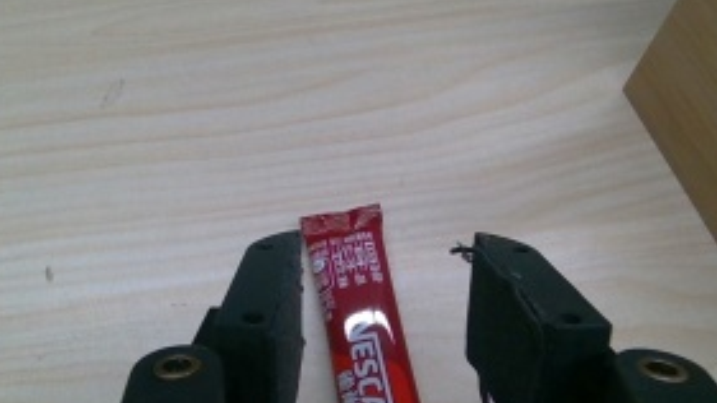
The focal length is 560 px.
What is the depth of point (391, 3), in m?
0.25
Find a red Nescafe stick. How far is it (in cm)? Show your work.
Pixel: (371, 394)
Opposite edges: (337, 396), (414, 379)
Apparent span = sqrt((414 - 337)**2 + (396 - 379)**2) = 79 px
True span ~ 2.2 cm
Depth = focal length * true span / apparent span = 560 * 2.2 / 79 = 15.6 cm
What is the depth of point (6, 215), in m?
0.19
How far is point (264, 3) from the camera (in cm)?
24.8
